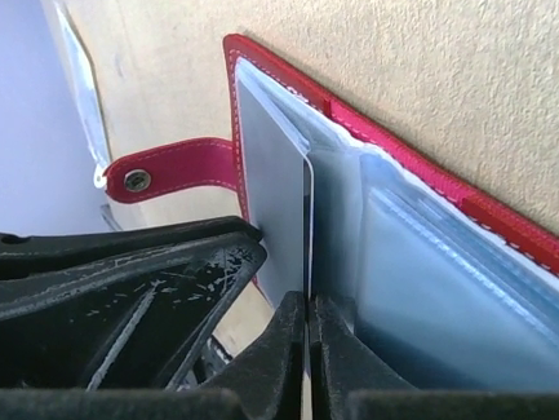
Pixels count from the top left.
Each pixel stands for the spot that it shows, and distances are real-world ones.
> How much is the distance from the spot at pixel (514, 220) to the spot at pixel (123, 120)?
Best guess: 0.344m.
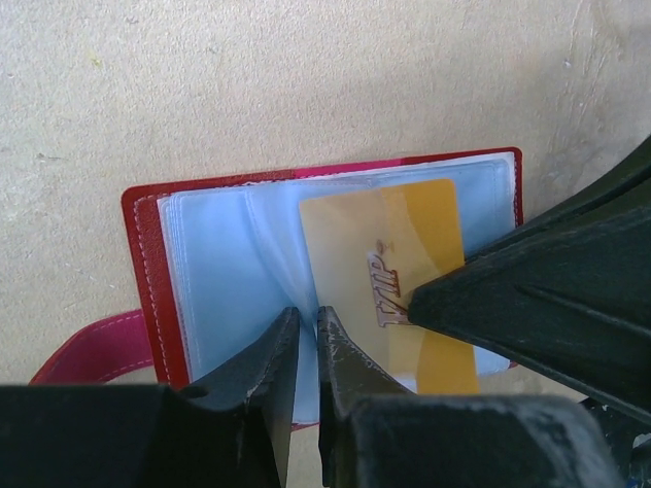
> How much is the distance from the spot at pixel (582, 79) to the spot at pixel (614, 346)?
Best guess: 0.130m.
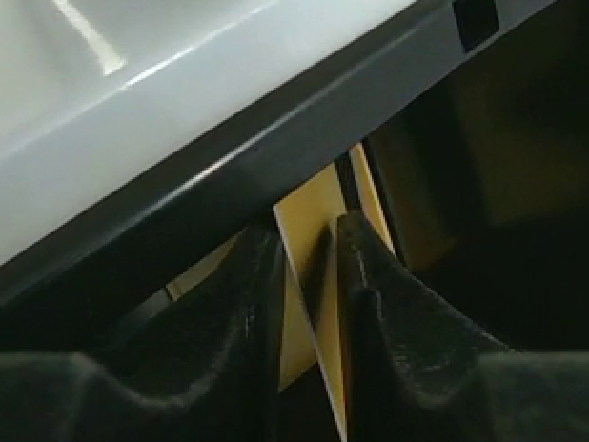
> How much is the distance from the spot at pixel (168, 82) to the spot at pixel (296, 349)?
Best guess: 0.112m.
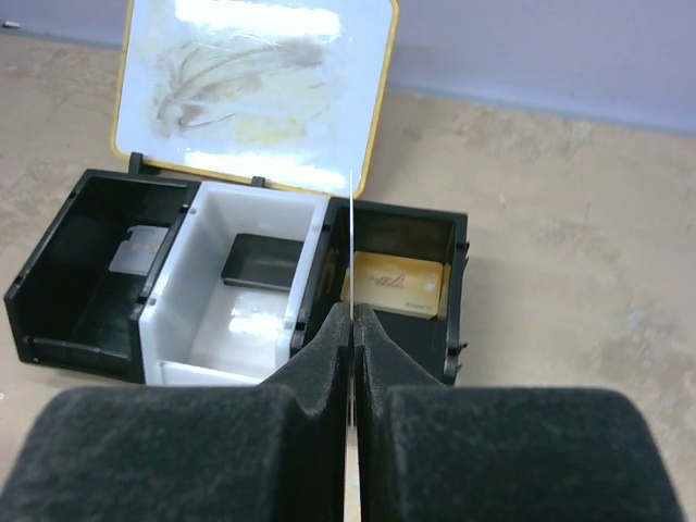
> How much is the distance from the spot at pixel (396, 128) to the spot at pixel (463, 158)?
Best guess: 0.091m.
